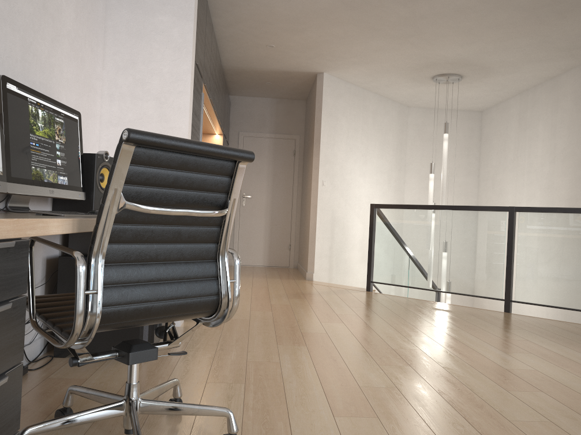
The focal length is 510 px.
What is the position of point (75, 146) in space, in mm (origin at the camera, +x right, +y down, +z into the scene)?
(-1091, -361, 2599)

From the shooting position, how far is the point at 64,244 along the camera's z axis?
2.96 m

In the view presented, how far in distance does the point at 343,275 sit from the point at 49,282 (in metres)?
4.79

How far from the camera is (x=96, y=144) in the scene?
11.3 feet

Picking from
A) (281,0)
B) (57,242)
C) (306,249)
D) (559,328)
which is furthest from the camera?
(306,249)

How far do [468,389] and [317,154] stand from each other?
4520 mm

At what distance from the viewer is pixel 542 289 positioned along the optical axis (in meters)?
4.64

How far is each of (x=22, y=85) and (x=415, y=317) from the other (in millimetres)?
3382

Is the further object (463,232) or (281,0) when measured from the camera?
(463,232)

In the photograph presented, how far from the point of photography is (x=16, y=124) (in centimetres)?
206

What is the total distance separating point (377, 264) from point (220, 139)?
273cm

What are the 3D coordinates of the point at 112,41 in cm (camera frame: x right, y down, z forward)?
(-122, -121, 351)

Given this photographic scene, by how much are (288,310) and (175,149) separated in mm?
3121

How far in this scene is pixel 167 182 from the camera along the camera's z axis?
149 cm

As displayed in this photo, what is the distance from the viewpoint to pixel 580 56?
5537 mm

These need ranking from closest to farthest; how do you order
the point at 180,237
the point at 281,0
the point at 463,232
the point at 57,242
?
the point at 180,237 < the point at 57,242 < the point at 281,0 < the point at 463,232

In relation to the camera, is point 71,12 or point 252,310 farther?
point 252,310

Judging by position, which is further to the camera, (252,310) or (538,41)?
(538,41)

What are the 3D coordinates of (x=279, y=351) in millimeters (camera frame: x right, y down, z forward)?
(-64, 786, 2992)

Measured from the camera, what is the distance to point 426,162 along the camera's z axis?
8.32 meters

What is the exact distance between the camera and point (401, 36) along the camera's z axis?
520cm

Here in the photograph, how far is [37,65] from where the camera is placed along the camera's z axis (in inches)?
98.3

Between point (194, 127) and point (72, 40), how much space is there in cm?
112
